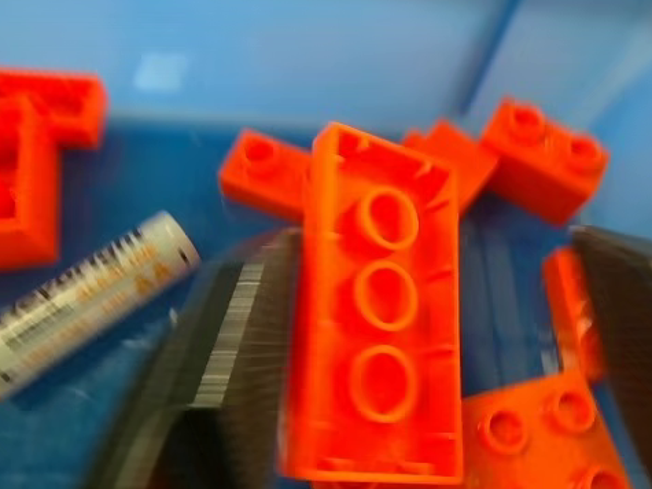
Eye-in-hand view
<question>how far away is the battery at (73, 302) from the camera in this shot
(in cm) Number only.</question>
<answer>11.9</answer>
<question>Which of the spot at (231, 124) and the long orange brick at (383, 308) is at the greater distance from the camera?</question>
<answer>spot at (231, 124)</answer>
<question>Distance of the spot at (621, 411) from the lens in cm? Number only.</question>
<answer>8.4</answer>
<question>Compute the depth of the spot at (603, 47) in camera coordinates. (in cm) Number only.</question>
<answer>13.4</answer>
<question>How far from the camera would you say the spot at (487, 453) is in cm? Number only.</question>
<answer>10.5</answer>
<question>Could you estimate how far the spot at (367, 363) is from the camera in cm? Number only.</question>
<answer>9.4</answer>
